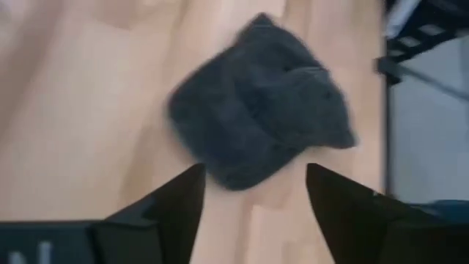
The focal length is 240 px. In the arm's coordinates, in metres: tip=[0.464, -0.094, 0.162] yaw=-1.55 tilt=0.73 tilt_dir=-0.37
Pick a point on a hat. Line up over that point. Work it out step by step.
Hat: pixel (256, 103)
Going straight down, the gripper lands at: (197, 196)
Gap right in the picture ≈ 0.047 m
Gap up in the picture ≈ 0.092 m
Picture right, in the arm's axes = (cos(yaw), sin(yaw)) = (cos(-1.55), sin(-1.55)) = (0.021, -1.000)
Picture up, in the arm's axes = (-sin(yaw), cos(yaw)) = (1.000, 0.021)
Move = gap right * picture right + gap up * picture up = 0.047 * (0.021, -1.000) + 0.092 * (1.000, 0.021) = (0.093, -0.045) m
New position = tip + move = (0.464, -0.094) + (0.093, -0.045) = (0.557, -0.139) m
Distance to move = sqrt(0.093^2 + (-0.045)^2) = 0.103 m
Lined up to begin with (within 0.02 m)? 0.103 >= 0.02, so no
